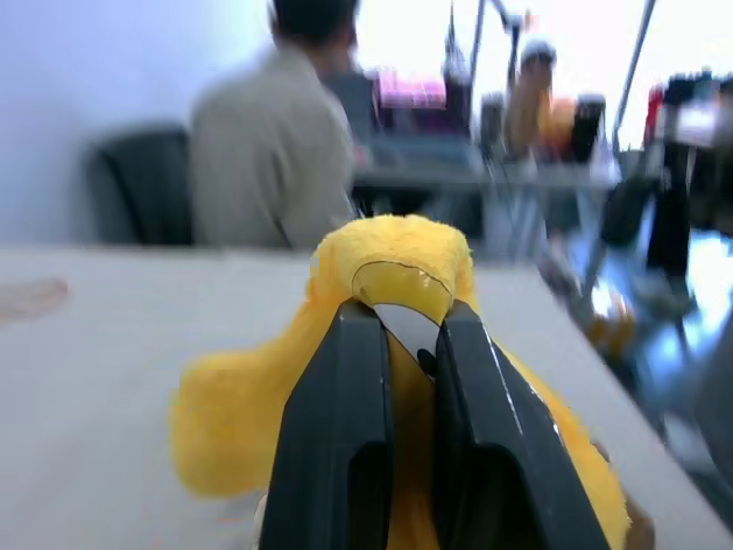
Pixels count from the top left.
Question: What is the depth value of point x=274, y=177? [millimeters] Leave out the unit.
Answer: 795

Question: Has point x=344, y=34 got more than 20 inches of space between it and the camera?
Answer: yep

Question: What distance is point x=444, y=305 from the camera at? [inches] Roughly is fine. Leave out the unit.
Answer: 3

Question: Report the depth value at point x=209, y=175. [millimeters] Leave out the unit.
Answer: 805

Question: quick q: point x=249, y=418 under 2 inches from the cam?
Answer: nope

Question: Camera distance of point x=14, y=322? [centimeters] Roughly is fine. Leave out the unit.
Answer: 40

